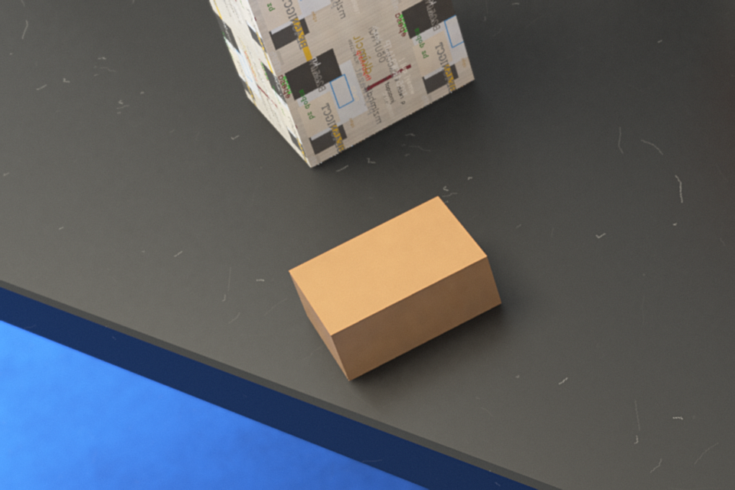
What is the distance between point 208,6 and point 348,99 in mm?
154

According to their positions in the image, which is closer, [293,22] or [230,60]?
[293,22]

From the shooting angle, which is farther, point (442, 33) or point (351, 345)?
point (442, 33)

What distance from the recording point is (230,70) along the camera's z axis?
0.809 metres

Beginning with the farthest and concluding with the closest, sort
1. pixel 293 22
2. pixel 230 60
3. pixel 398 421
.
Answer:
pixel 230 60 → pixel 293 22 → pixel 398 421

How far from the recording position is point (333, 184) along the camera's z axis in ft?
2.382

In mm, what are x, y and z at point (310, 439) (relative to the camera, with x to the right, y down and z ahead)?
(-21, 72, 659)

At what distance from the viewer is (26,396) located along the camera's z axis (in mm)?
1761

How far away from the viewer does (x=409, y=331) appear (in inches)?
25.11

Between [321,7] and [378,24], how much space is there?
28 mm

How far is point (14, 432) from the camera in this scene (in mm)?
1726

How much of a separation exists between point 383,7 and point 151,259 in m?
0.137

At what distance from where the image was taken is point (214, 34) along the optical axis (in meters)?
0.835

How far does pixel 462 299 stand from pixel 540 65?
0.488 feet

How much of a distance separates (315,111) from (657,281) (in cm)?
16.6

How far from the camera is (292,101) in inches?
28.20

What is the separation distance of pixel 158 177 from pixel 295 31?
0.103m

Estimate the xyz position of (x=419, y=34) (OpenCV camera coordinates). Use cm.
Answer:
(2.1, -8.5, 72.8)

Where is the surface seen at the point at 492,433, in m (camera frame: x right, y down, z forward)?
(0.042, 0.063, 0.602)

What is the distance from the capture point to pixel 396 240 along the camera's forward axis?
0.653 m

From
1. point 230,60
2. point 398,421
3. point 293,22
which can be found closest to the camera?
point 398,421

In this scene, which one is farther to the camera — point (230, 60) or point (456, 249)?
point (230, 60)

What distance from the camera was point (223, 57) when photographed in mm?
818
